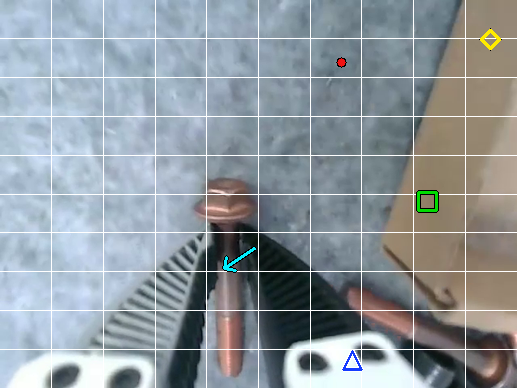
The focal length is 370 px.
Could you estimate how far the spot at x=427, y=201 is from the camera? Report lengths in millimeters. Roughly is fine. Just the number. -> 106
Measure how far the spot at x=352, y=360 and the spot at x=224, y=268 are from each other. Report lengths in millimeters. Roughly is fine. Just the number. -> 61
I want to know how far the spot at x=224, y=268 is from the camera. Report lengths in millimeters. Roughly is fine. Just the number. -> 125
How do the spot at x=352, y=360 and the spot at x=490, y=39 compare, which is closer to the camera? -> spot at x=352, y=360
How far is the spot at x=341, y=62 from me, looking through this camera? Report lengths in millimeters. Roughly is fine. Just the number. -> 114
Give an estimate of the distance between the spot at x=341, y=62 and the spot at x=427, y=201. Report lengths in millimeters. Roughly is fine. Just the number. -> 49
